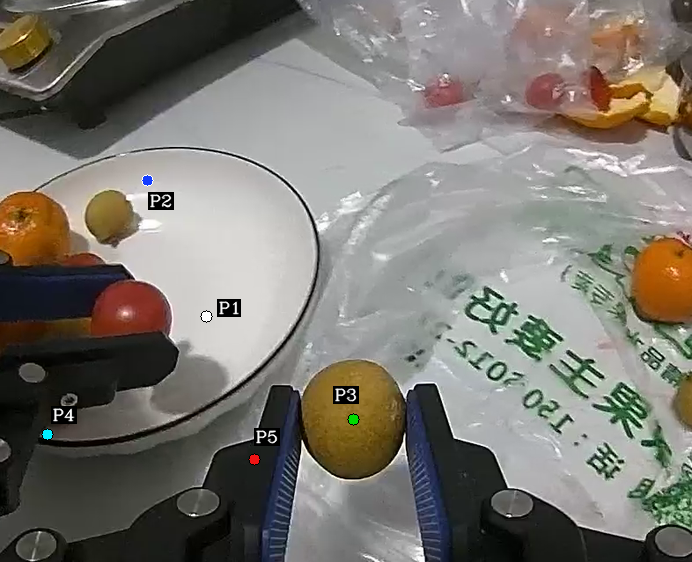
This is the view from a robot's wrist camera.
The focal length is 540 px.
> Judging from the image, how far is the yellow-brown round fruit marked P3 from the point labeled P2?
Roughly 21.6 cm
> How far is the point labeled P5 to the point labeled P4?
Roughly 11.5 cm
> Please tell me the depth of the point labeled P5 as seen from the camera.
Roughly 9.3 cm
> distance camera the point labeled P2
Roughly 27.8 cm
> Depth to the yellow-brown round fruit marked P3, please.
Roughly 11.2 cm
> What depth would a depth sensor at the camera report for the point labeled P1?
Roughly 23.0 cm
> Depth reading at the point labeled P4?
Roughly 16.4 cm
